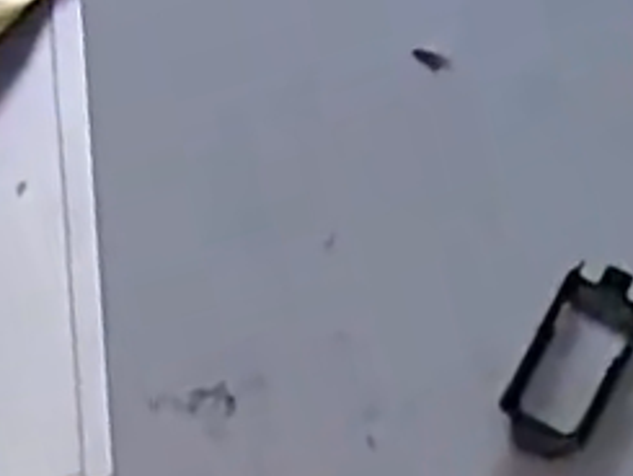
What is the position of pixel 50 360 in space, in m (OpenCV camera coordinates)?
(-0.176, 0.081, 1.033)

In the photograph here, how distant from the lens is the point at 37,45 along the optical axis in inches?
40.98

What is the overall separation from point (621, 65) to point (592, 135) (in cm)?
2.4

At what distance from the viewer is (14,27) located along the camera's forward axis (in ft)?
3.448

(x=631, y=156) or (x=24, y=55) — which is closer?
(x=631, y=156)

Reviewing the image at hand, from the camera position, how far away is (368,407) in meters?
0.381

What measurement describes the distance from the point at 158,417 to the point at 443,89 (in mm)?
117

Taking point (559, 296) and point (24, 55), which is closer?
point (559, 296)

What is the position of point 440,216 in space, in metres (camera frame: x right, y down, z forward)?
(0.032, -0.006, 0.402)

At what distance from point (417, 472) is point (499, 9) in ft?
0.437

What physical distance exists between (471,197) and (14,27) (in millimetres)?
703

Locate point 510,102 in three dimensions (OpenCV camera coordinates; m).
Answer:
(0.051, -0.036, 0.419)

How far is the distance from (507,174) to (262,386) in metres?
0.085

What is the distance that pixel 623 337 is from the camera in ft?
1.262

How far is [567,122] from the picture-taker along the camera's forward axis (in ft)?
1.360

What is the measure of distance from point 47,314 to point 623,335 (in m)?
0.697

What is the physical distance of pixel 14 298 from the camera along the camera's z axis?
103.1 centimetres

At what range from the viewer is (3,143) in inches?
40.56

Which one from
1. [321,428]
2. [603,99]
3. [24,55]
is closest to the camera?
[321,428]

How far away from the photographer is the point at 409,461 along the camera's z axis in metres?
0.375

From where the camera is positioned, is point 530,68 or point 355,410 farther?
point 530,68

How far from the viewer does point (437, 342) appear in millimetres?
387

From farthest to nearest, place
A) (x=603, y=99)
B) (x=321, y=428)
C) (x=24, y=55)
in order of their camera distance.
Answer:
(x=24, y=55) > (x=603, y=99) > (x=321, y=428)
